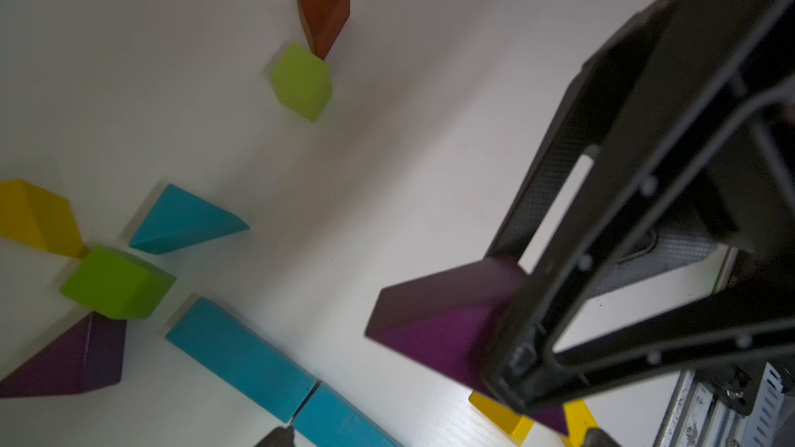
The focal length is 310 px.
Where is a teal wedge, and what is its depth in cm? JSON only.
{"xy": [184, 221], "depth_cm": 18.6}
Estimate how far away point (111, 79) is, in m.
0.210
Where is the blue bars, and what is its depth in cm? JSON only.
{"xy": [294, 401], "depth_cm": 20.3}
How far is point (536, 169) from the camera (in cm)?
9.6
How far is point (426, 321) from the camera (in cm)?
7.0
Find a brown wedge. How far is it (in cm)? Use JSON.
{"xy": [325, 19], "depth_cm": 22.8}
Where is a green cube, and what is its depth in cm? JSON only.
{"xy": [302, 81], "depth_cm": 21.6}
